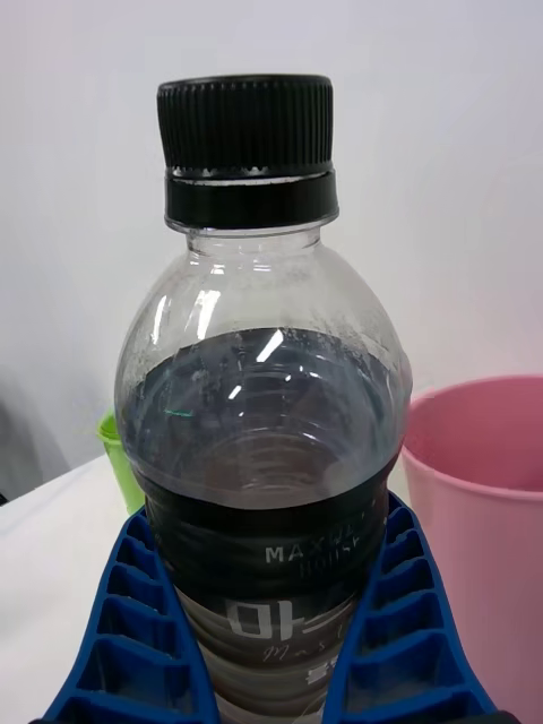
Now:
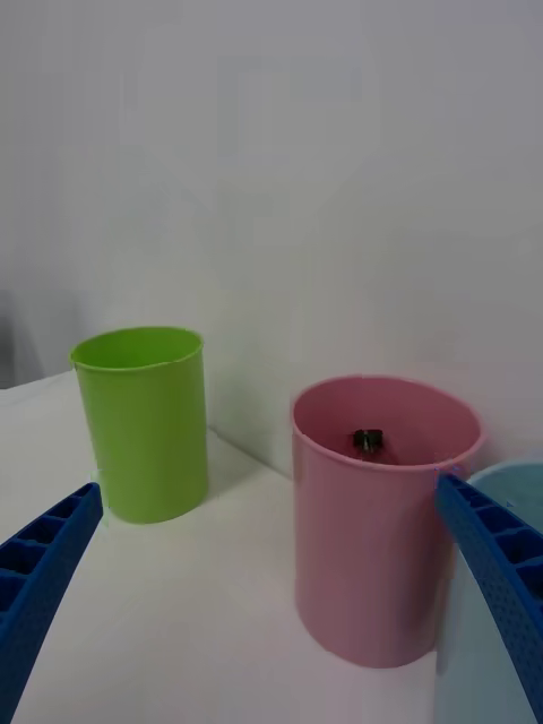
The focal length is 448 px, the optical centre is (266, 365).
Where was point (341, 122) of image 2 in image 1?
[365, 95]
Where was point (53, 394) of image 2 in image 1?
[82, 485]
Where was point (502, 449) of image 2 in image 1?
out of view
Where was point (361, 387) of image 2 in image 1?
[464, 397]
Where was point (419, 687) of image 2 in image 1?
out of view
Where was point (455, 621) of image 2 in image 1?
out of view
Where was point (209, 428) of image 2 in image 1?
hidden
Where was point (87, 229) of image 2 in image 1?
[90, 300]
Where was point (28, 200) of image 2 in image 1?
[25, 287]
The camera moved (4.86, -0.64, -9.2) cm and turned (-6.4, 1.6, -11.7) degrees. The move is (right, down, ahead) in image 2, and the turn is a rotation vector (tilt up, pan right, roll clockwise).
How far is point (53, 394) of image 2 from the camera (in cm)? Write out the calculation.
In image 1: (82, 485)
Lens distortion: small
Corrected for the turn = (82, 485) rotated by (6.4, -1.6, 11.7) degrees = (55, 394)
Parallax in x = 55 - 53 = 2 px, too small to triangulate
Estimated depth ≈ 95.0 cm
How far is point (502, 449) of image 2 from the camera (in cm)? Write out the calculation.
In image 1: out of view, so can't triangulate
Estimated depth ≈ 42.5 cm
